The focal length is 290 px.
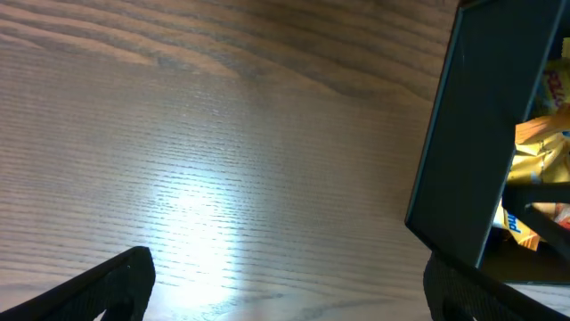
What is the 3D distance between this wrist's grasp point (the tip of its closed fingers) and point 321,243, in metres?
0.165

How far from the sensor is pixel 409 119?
0.237 metres

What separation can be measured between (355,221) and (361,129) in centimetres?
8.0

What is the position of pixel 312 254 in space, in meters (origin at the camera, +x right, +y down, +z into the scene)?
(0.022, 0.082, 0.255)

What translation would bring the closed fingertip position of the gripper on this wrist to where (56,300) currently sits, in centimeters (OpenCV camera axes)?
(-4.8, -0.5, -3.5)

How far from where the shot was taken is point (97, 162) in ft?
0.714

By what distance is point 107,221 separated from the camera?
0.228 metres

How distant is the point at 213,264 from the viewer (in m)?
0.247

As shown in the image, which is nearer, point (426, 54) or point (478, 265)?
point (478, 265)

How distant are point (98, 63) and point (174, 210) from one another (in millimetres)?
121

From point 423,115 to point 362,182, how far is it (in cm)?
7.4

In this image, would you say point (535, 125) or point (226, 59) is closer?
point (535, 125)

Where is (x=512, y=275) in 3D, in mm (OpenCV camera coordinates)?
(147, 75, 187)

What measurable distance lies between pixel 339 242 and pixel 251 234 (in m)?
0.078

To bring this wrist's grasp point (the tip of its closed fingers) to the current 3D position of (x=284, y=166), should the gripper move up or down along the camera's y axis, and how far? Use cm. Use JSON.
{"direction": "up", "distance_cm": 3.0}

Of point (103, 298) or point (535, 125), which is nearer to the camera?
point (103, 298)

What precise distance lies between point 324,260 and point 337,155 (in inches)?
3.77

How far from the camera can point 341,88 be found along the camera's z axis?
22.5 cm

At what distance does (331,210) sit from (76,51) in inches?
8.87

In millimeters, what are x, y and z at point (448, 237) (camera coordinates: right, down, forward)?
(114, 54, 203)

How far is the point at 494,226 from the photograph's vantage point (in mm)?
236

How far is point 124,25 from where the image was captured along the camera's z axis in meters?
0.199

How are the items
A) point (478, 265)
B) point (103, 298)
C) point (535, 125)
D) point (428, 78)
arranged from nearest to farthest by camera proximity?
point (103, 298) < point (535, 125) < point (478, 265) < point (428, 78)

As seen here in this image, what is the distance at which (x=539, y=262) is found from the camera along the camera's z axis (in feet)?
0.697

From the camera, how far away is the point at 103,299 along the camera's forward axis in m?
0.072

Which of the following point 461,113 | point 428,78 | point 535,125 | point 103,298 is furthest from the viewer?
point 428,78

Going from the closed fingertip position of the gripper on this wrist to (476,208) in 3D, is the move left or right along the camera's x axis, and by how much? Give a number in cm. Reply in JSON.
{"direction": "right", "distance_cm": 12.1}
